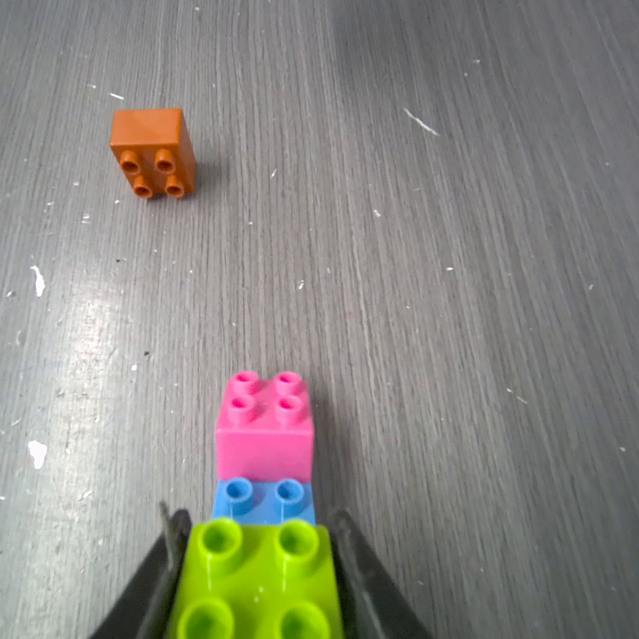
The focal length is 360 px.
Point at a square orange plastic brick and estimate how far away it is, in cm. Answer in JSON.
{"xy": [149, 142], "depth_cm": 15.8}
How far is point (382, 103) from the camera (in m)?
0.206
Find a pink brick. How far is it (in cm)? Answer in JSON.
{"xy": [263, 429], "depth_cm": 10.7}
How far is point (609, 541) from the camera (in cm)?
13.3
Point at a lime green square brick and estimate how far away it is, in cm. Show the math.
Pixel: (260, 575)
Edges: (180, 578), (335, 578)
Apparent size = 335 - 180 = 155 px
True size ~ 3.0 cm
Distance = focal length * true size / apparent size = 360 * 3.0 / 155 = 7.0 cm
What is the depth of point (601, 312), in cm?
16.1
